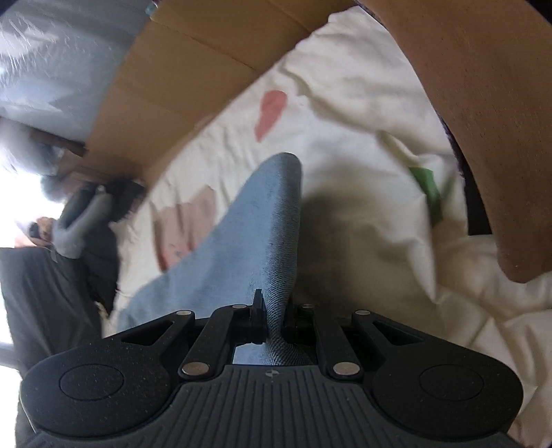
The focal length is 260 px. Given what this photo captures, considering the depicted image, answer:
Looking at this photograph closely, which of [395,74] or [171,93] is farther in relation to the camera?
[171,93]

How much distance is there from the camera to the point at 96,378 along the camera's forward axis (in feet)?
0.145

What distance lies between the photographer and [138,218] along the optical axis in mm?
565

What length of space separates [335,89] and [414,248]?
0.592 ft

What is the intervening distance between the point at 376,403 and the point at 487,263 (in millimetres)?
136

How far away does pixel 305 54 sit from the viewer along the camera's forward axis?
0.265 m

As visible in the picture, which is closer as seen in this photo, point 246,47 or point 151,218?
point 246,47

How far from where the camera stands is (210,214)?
34.9cm

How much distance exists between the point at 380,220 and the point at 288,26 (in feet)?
0.972

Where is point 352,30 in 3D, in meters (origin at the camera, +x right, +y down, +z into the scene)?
(0.083, -0.218, 0.206)

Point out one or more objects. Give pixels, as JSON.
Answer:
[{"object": "jeans", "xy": [262, 214]}]

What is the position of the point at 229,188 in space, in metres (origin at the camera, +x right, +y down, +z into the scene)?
(-0.060, -0.058, 0.330)

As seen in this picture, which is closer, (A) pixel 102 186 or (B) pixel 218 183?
(B) pixel 218 183

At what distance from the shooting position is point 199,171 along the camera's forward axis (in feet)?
1.302

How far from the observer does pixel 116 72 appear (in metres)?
0.396

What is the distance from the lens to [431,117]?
0.151m

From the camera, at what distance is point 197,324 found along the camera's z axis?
0.285 ft

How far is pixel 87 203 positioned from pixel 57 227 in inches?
5.74
